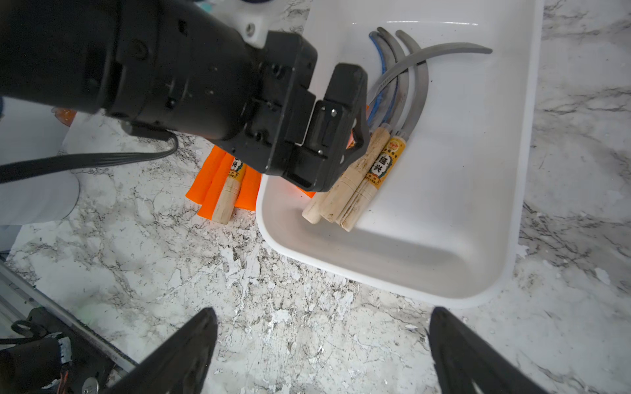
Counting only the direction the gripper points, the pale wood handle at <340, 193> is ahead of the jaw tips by 177 mm.
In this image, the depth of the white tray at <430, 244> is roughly 262 mm.
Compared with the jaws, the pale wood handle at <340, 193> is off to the right.
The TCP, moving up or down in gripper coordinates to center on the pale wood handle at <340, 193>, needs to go 29 mm down.
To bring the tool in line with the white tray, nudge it right.
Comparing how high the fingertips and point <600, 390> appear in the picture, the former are higher.
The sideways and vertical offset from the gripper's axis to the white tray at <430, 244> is 133 mm right and 77 mm down.
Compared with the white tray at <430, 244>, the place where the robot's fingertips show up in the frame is lower.
